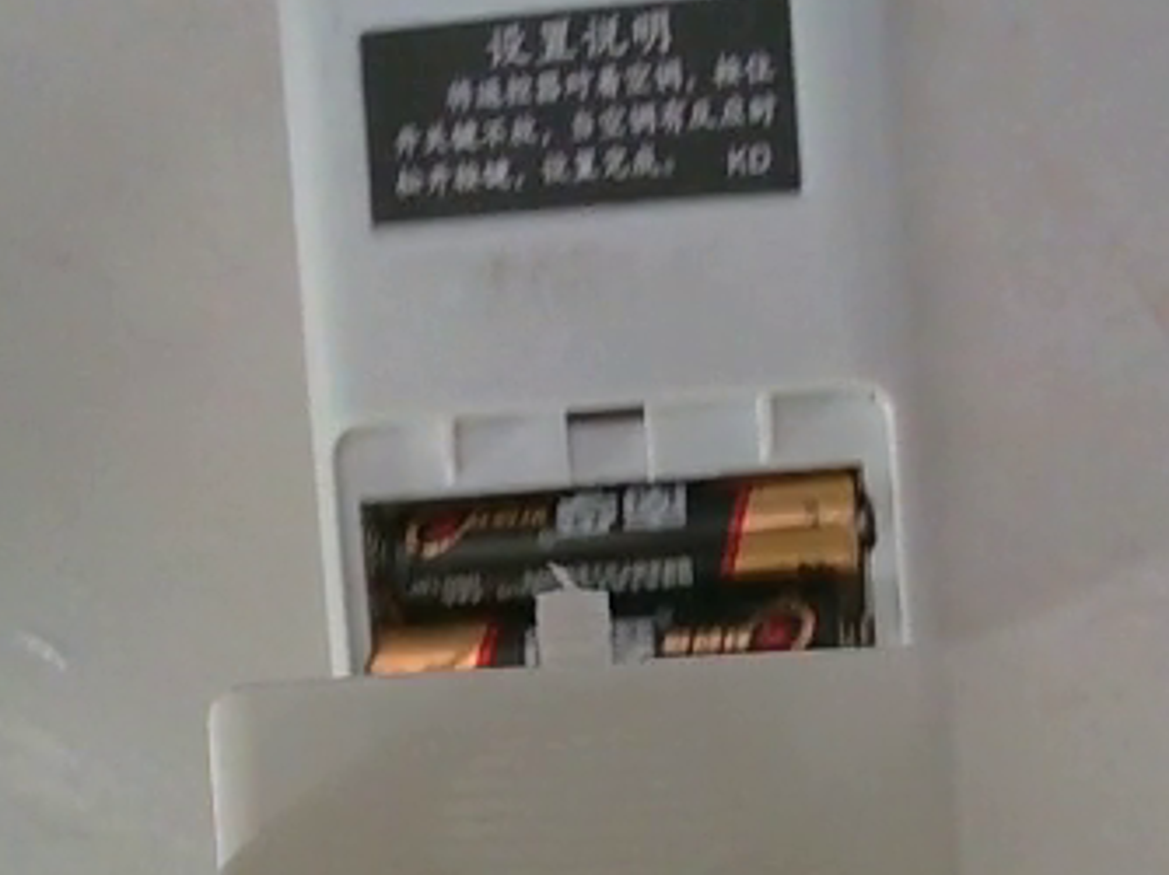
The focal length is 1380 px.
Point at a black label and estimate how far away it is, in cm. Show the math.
Position in the image: (631, 103)
Endpoints: (369, 123), (791, 90)
Size in the image = √((791 - 369)² + (123 - 90)²) = 423 px
Actual size ≈ 3.6 cm
Depth = focal length × actual size / size in the image = 1380 × 3.6 / 423 = 11.7 cm
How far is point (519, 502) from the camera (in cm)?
12.2
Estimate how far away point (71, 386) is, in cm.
14.3
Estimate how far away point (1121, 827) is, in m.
0.14
